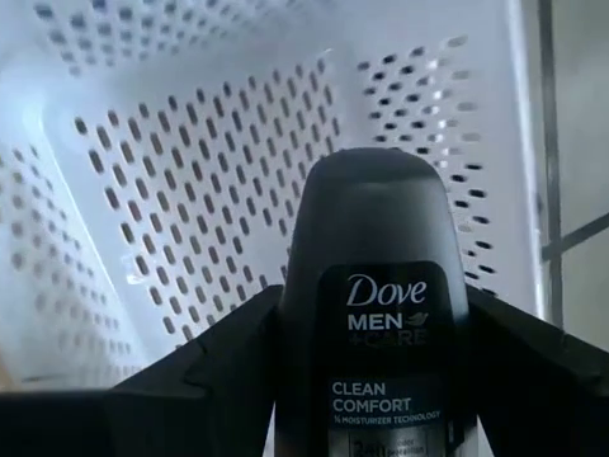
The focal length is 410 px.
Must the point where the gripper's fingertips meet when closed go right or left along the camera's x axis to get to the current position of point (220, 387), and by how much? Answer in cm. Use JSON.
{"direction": "left", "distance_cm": 3.1}

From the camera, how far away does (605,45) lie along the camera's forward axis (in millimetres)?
1559

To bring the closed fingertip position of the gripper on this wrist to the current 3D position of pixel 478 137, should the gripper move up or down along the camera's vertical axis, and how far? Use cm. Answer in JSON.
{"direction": "up", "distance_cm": 5.1}

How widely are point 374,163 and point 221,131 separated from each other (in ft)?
0.328

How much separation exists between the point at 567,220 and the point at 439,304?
6.330 ft

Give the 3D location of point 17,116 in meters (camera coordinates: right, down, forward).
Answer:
(-0.096, -0.038, 0.144)

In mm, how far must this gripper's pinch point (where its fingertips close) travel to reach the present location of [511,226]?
72

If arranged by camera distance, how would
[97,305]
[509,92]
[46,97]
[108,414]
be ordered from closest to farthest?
[108,414]
[509,92]
[46,97]
[97,305]

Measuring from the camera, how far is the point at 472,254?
0.546ft

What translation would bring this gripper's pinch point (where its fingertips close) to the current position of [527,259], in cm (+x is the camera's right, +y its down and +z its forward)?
(6.4, -0.7, 3.9)

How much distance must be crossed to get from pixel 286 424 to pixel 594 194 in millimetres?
2078

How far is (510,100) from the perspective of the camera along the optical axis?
0.126 m

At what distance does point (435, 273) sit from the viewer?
3.09 inches

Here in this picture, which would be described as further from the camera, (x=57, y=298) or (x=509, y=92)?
(x=57, y=298)

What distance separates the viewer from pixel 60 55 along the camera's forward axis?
5.68 inches

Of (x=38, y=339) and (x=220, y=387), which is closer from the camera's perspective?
(x=220, y=387)

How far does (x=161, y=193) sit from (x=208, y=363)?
0.377ft

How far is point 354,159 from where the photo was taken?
89 millimetres

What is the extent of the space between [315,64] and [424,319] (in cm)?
13.7

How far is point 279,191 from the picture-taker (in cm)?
18.5

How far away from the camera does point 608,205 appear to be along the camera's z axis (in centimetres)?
176.6

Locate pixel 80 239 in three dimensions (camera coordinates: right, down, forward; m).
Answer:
(-0.083, 0.004, 0.159)

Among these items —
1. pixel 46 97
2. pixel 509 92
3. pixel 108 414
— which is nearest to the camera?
pixel 108 414

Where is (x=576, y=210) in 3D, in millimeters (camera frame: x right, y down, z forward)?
(1173, -79, 1675)

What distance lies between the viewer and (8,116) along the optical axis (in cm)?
14.3

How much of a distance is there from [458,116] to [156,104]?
0.368 feet

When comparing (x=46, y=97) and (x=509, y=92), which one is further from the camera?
(x=46, y=97)
